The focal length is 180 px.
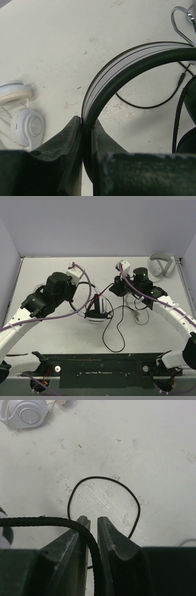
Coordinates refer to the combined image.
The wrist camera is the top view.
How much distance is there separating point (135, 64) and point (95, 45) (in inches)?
14.75

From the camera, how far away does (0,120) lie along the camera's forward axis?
47.6cm

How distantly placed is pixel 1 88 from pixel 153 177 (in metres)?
0.442

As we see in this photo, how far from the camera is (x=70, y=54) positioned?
467 millimetres

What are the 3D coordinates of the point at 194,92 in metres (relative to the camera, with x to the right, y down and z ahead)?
(0.086, -0.005, 0.159)

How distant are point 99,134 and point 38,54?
1.454ft

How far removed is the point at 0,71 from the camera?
50.0 centimetres

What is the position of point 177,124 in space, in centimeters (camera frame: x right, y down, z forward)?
(17.2, 5.8, 38.6)

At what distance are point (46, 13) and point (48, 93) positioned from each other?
9.26 inches

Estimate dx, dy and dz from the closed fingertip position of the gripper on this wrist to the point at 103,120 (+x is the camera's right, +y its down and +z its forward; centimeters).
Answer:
(2.1, 3.5, 27.6)

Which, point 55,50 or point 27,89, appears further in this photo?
point 55,50

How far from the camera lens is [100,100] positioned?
0.106m

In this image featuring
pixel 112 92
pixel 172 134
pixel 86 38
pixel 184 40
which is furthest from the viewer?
pixel 86 38

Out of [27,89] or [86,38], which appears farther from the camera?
[86,38]

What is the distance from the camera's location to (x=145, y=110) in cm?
41.0

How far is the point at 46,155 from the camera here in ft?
0.226

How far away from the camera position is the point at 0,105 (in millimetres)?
421

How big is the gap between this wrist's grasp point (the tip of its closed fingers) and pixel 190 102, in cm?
10.1

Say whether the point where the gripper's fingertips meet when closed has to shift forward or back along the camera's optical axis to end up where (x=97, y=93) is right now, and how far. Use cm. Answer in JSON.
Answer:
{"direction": "back", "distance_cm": 3.7}

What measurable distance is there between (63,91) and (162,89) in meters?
0.243

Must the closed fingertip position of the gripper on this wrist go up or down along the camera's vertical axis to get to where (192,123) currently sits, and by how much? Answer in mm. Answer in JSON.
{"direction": "down", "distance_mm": 37}

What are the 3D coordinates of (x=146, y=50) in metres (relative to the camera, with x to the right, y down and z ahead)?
(0.031, -0.031, 0.116)

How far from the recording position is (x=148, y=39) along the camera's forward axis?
43.5 centimetres

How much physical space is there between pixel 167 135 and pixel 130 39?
24.6 centimetres

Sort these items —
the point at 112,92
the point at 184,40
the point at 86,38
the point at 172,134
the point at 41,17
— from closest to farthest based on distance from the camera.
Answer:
the point at 112,92, the point at 172,134, the point at 184,40, the point at 86,38, the point at 41,17

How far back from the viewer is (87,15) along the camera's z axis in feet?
1.561

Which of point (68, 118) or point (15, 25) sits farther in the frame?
point (15, 25)
